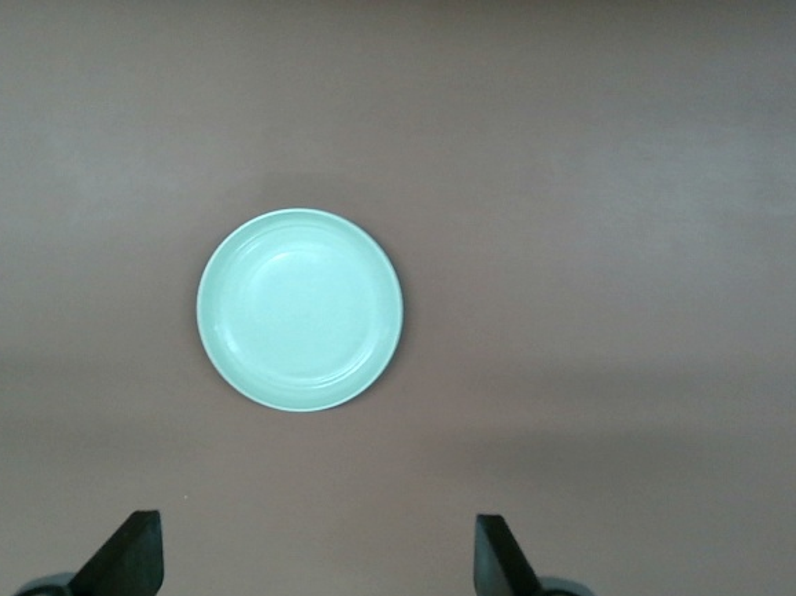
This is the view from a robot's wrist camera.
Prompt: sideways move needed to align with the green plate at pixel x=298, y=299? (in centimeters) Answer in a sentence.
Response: Taken left-right from the claw, the green plate at pixel x=298, y=299 is located 4.6 centimeters to the left.

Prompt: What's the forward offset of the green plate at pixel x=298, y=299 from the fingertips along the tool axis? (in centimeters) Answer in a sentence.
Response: The fingertips would draw level with the green plate at pixel x=298, y=299 after a forward move of 37.9 centimeters.

